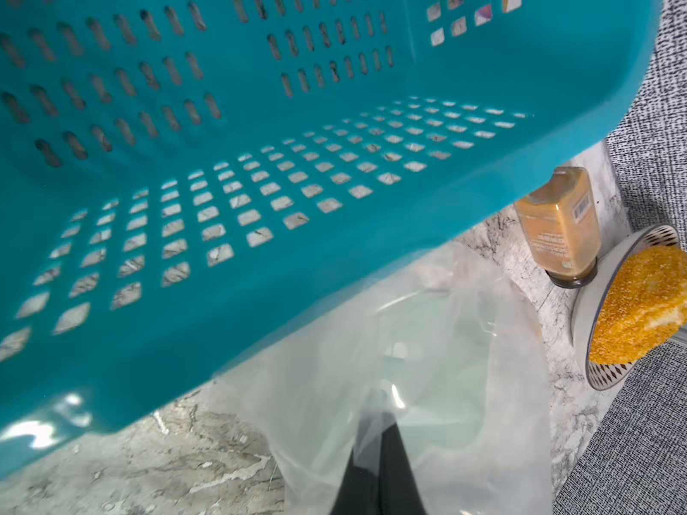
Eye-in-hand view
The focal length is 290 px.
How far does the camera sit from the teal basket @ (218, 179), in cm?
approx. 11.7cm
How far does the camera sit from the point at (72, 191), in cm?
approx. 12.9cm
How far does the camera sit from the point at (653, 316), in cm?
approx. 27.8cm
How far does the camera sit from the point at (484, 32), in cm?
approx. 13.1cm
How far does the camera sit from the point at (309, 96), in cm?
approx. 15.2cm
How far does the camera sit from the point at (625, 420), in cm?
approx. 50.7cm
